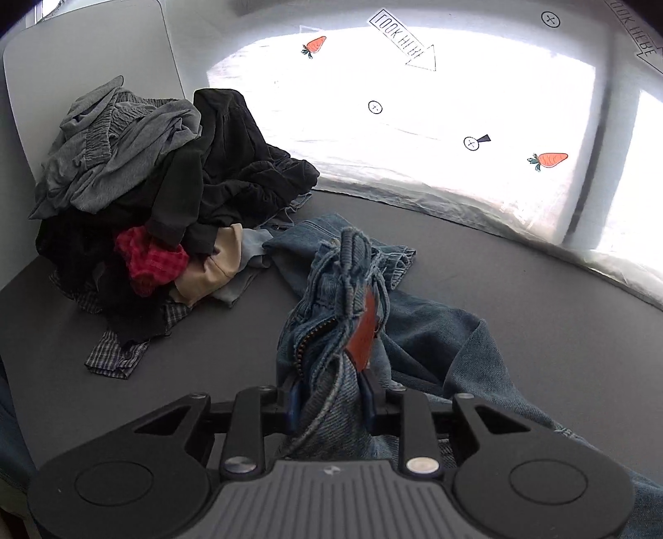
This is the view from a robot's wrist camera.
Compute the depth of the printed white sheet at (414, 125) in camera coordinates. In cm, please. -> 48.8 cm.
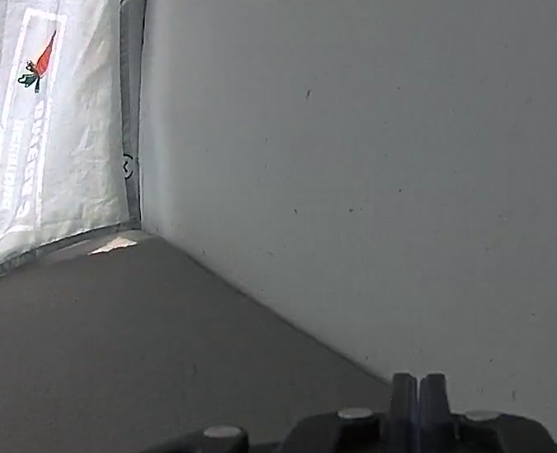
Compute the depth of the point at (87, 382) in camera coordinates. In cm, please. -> 46.7 cm.
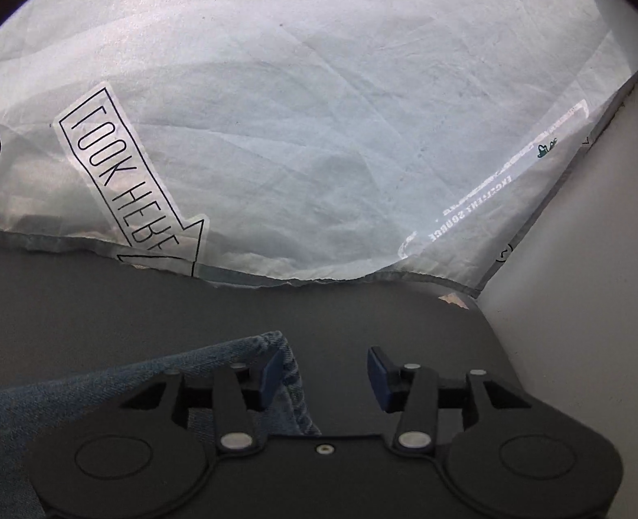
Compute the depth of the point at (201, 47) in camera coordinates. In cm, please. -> 12.1 cm.
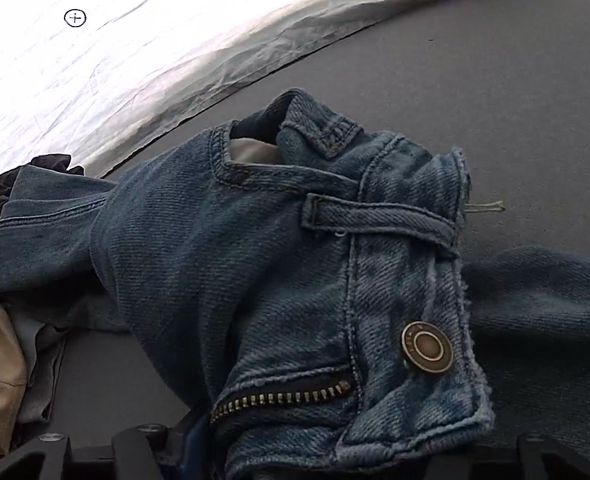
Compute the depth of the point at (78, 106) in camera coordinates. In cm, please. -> 55.6 cm.
